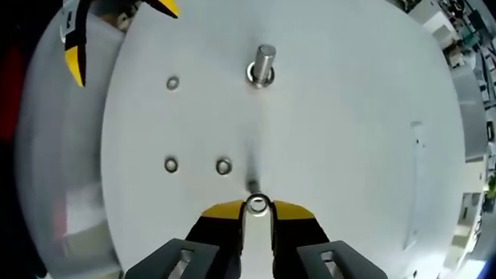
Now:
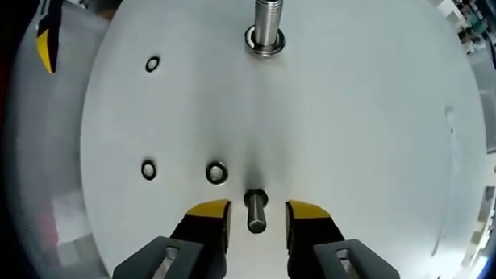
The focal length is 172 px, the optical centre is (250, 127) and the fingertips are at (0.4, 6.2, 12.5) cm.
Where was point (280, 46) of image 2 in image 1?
[271, 79]
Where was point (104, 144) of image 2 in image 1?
[127, 144]
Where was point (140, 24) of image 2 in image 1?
[156, 43]
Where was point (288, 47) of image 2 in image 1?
[278, 79]
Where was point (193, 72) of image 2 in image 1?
[206, 94]
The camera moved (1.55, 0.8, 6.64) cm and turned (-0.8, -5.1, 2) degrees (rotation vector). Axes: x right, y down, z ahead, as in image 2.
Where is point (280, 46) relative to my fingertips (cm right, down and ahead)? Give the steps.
In image 1: (271, 79)
Lens distortion: too large to triangulate
Depth by eye: about 13.9 cm
Right of the camera: about 2.7 cm
Down from the camera: about -7.2 cm
Offset = (right, down, depth) - fingertips = (2.7, -7.2, 13.9) - (0.4, 6.2, 12.5) = (2.3, -13.4, 1.4) cm
Between the fingers? no
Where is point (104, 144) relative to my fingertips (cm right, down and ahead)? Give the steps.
In image 1: (127, 144)
Lens distortion: too large to triangulate
Depth by eye: about 14.3 cm
Right of the camera: about -16.8 cm
Down from the camera: about 2.0 cm
Offset = (right, down, depth) - fingertips = (-16.8, 2.0, 14.3) - (0.4, 6.2, 12.5) = (-17.2, -4.2, 1.8) cm
Between the fingers? no
